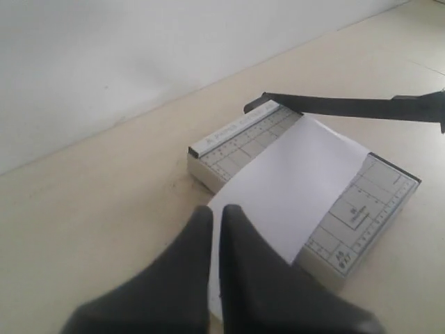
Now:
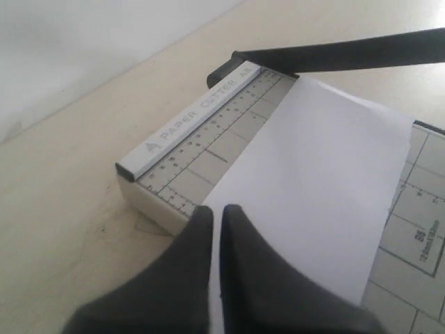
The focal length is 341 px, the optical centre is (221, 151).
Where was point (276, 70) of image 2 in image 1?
[289, 108]
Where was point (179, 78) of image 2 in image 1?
[224, 103]
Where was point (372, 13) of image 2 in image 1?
[367, 78]
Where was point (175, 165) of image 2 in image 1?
[221, 153]
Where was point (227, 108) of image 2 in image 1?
[255, 127]
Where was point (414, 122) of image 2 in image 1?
[369, 153]
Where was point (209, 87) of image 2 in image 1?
[245, 112]
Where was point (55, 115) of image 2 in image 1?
[142, 115]
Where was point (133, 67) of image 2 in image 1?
[194, 91]
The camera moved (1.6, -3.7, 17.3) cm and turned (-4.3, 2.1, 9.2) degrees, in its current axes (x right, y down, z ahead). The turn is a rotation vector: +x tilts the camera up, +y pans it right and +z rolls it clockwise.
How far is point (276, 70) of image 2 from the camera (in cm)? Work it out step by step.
Same point in image 1: (289, 108)
Lens distortion: small
With the camera's turn undone = (289, 108) rotated by (4.3, -2.1, -9.2) degrees = (267, 73)
Disparity in x = 267 - 276 = -9 px, too small to triangulate
Estimated depth ≈ 32.9 cm
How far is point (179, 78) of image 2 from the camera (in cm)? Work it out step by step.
Same point in image 1: (224, 103)
Lens distortion: small
With the camera's turn undone = (224, 103) rotated by (4.3, -2.1, -9.2) degrees = (202, 78)
Disparity in x = 202 - 179 = 23 px
Pixels from centre = 202 - 221 = -19 px
Depth = (focal length * move right - pixels from centre * move ahead) / disparity = (341 * 1.6 - (-19) * 17.3) / 23 = (545.6 - (-328.7)) / 23 = 874.3 / 23 = 38.0 cm
